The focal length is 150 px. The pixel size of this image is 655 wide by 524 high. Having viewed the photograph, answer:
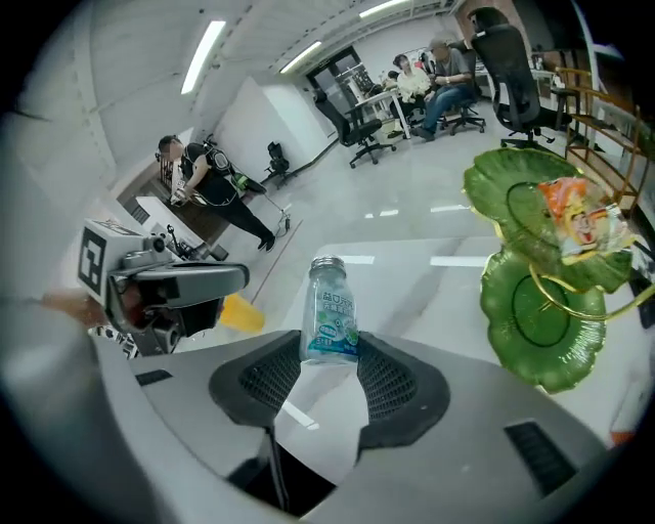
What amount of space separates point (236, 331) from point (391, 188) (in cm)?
185.8

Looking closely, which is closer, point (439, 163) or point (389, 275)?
point (389, 275)

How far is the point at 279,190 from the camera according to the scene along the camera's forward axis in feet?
11.533

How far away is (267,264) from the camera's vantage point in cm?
156.8

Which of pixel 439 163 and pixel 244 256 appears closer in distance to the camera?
pixel 439 163

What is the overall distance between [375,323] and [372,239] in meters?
0.806

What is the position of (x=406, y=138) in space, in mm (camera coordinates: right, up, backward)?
(1141, 1738, -1851)

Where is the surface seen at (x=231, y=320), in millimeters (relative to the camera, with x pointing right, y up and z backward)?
(-639, -427, -865)

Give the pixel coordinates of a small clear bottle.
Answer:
[331, 307]

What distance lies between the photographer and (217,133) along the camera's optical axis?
329.1cm

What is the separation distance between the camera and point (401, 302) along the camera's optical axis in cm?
26.5

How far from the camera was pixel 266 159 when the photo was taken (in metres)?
3.785

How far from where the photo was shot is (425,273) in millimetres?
272

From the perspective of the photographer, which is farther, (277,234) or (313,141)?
(313,141)

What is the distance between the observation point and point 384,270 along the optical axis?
1.067 ft

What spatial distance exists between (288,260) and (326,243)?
42.0 cm

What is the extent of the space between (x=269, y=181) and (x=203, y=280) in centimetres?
487.7

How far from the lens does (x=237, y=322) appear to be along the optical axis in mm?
896
